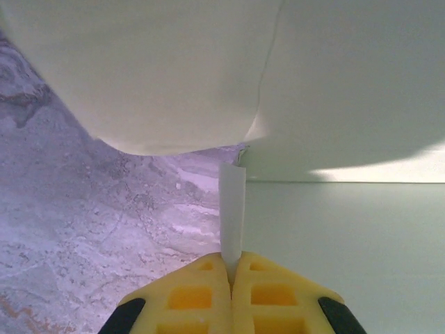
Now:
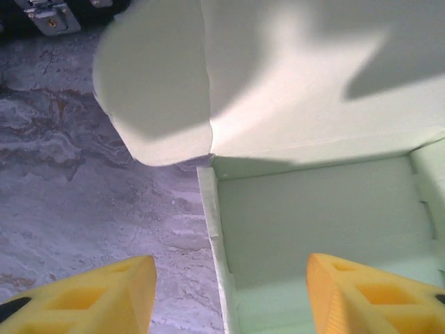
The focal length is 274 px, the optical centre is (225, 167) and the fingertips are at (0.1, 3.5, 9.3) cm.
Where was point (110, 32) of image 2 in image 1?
out of view
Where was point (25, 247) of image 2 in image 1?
out of view
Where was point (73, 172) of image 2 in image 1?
[28, 114]
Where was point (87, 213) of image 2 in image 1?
[44, 183]
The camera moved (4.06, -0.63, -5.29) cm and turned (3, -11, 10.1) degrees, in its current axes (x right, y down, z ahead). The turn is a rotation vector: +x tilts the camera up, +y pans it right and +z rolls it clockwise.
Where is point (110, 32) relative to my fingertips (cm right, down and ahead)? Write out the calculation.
In image 1: out of view, so can't triangulate
Estimated depth ≈ 8.5 cm
Right of the camera = (x - centre x) × depth / focal length = (110 - 225) × 8.5 / 274 = -3.6 cm
Down from the camera = (y - centre y) × depth / focal length = (32 - 167) × 8.5 / 274 = -4.2 cm
Offset = (right, down, depth) - fingertips = (-3.6, -4.2, 8.5) - (0.1, 3.5, 9.3) = (-3.7, -7.7, -0.8) cm
Between the fingers? no
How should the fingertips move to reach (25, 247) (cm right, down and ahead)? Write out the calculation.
In image 1: out of view, so can't triangulate
Estimated depth ≈ 17.5 cm
Right of the camera ≈ -13.0 cm
Down from the camera ≈ 5.2 cm
Offset = (right, down, depth) - fingertips = (-13.0, 5.2, 17.5) - (0.1, 3.5, 9.3) = (-13.1, 1.7, 8.2) cm
Between the fingers? no
